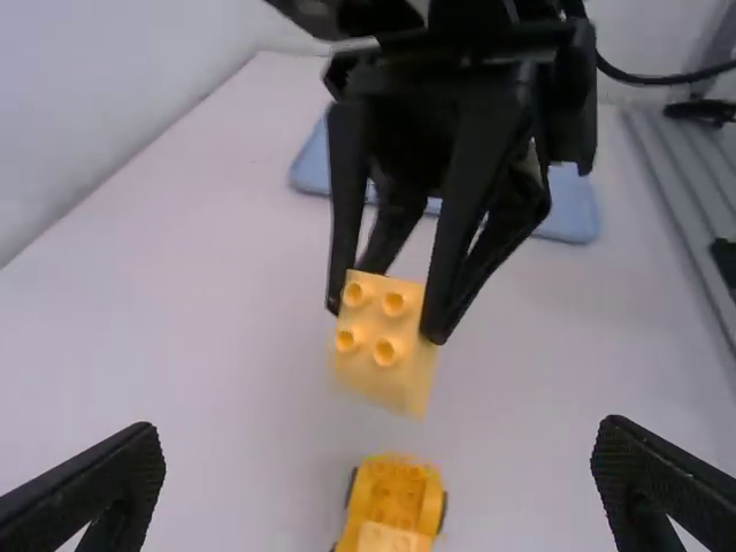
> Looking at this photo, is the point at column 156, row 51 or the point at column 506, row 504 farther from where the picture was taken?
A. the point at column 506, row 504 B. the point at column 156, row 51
B.
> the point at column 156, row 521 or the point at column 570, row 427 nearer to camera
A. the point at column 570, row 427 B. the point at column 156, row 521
B.
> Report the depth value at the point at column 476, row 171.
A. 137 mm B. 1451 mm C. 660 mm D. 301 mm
A.
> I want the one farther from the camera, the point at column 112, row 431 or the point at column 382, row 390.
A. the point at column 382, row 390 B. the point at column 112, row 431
B.
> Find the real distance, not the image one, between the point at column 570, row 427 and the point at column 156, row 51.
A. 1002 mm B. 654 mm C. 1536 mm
B.
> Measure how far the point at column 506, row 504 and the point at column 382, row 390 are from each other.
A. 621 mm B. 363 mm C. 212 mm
C.
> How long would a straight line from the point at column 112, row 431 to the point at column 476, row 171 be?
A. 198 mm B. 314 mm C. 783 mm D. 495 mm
B.
